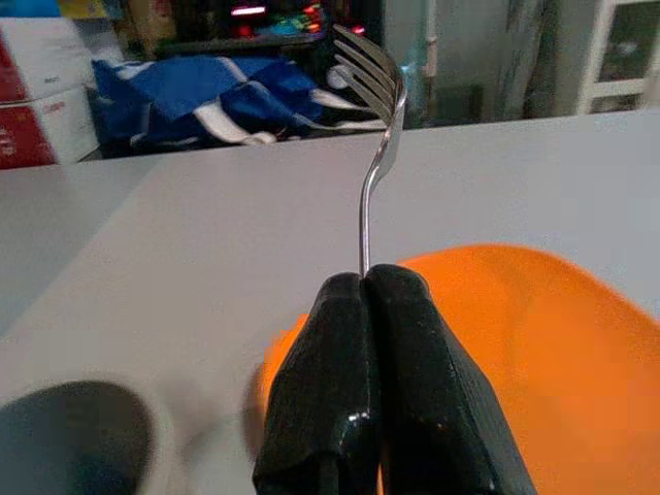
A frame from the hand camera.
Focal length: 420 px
Input: Which is farther from the spot the photo was taken from, the surface at (53,64) or the surface at (84,261)?
Output: surface at (53,64)
Input: Which is farther from the spot the photo was taken from, the surface at (286,69) or the surface at (317,25)?
Output: surface at (317,25)
Input: Which is farther from the spot the photo was taken from, the surface at (198,447) or the surface at (27,52)?
Output: surface at (27,52)
Input: If I'm looking through this camera, how far away is the surface at (267,47)? Use inches. A rough figure will do. Digits only.
Output: 35
Input: If you measured straight from the surface at (53,64) to the surface at (198,447) with a ruler, what would you get? Use inches. A rough figure will do. Digits only.
Output: 27
